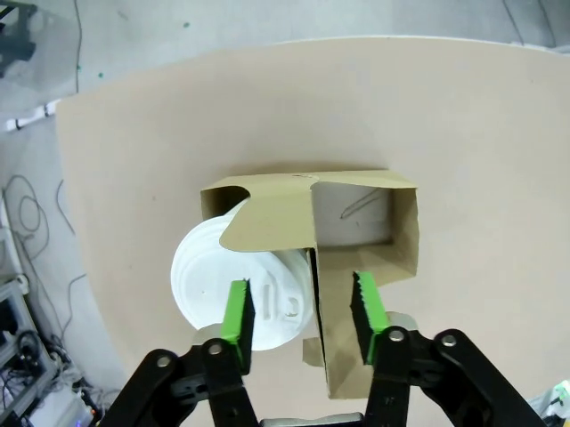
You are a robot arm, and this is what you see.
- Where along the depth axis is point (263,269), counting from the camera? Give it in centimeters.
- 18.1 centimeters
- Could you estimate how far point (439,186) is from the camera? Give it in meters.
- 0.339 meters
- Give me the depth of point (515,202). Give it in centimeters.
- 33.8 centimeters
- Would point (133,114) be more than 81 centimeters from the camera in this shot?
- no
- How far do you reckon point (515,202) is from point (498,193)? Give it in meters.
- 0.032 meters
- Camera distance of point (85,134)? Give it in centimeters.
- 33.8 centimeters
